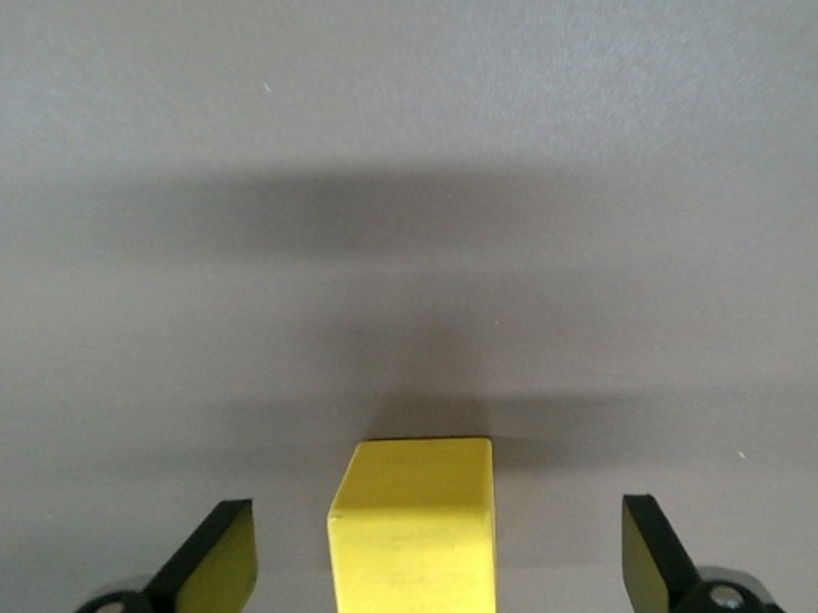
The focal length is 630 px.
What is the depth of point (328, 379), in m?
0.226
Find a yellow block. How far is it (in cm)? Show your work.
Location: (413, 505)
Opposite edges: (330, 546), (494, 541)
Size in the image = sqrt((494 - 330)^2 + (546 - 541)^2) = 164 px
Actual size ≈ 5.0 cm
Depth = focal length * actual size / size in the image = 630 * 5.0 / 164 = 19.2 cm
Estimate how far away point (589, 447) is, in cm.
22.9
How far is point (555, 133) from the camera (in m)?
0.204
